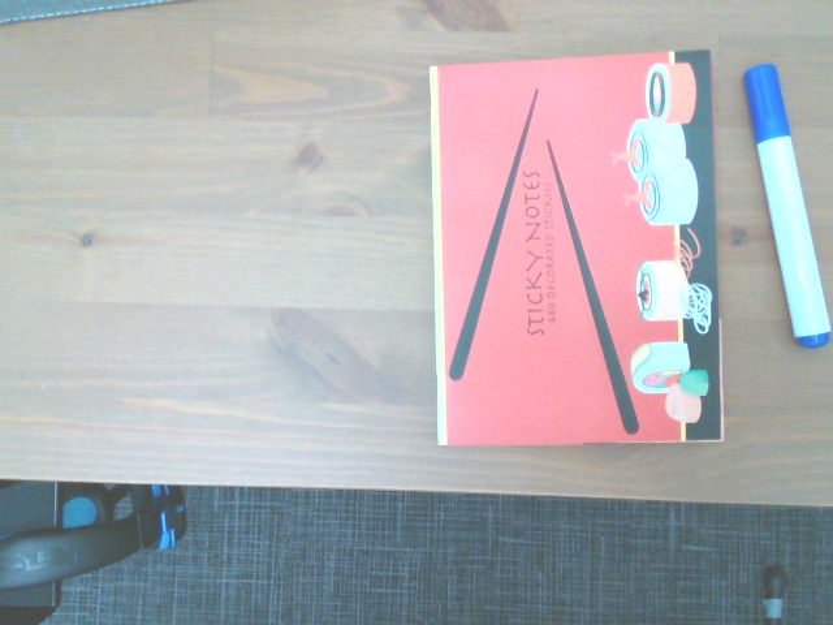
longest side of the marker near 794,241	13 centimetres.
